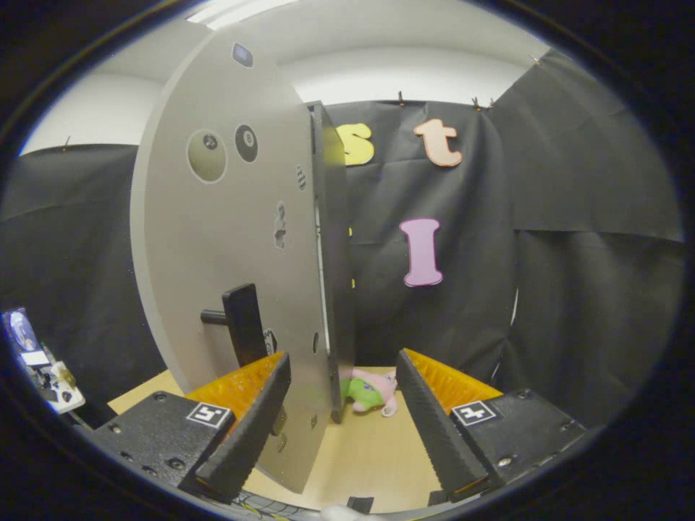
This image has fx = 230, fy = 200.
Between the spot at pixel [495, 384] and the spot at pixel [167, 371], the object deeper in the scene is the spot at pixel [495, 384].
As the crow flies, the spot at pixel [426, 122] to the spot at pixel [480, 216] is 0.53 metres.
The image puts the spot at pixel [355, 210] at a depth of 0.92 metres.
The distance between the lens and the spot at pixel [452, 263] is 0.87 metres.
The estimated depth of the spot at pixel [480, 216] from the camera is 0.82 metres.
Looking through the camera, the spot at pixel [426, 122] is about 0.82 metres away.
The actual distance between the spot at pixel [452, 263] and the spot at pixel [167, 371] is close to 1.39 metres.
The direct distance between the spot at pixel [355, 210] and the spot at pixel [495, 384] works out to 1.18 metres.
